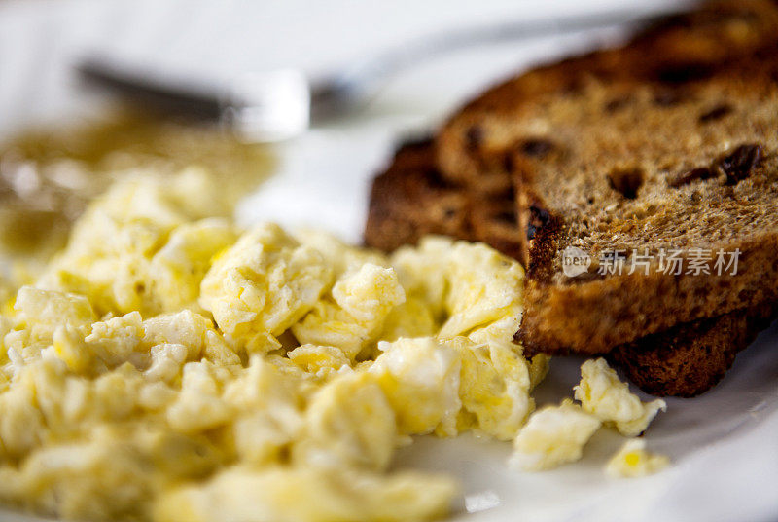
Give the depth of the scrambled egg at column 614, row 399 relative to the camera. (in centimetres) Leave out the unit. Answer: 19.9
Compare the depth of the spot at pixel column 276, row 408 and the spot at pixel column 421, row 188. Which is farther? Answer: spot at pixel column 421, row 188
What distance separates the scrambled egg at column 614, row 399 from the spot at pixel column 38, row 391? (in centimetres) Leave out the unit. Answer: 11.9
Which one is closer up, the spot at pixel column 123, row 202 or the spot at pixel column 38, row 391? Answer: spot at pixel column 38, row 391
